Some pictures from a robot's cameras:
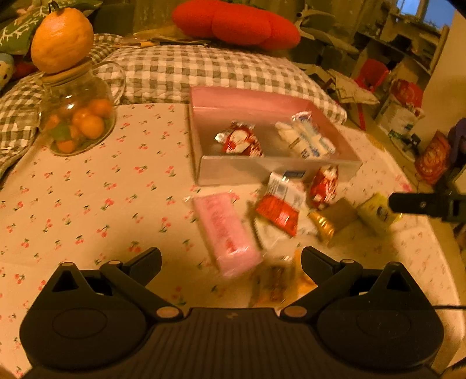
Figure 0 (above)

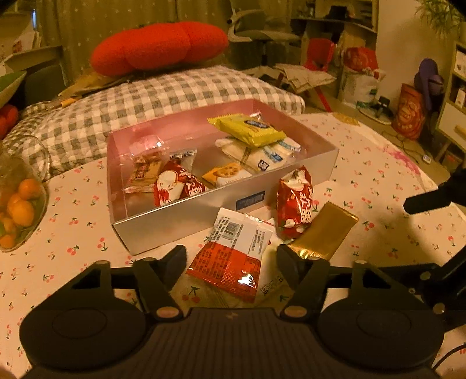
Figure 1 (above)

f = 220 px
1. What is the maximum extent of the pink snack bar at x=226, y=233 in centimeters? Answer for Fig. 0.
8.6 cm.
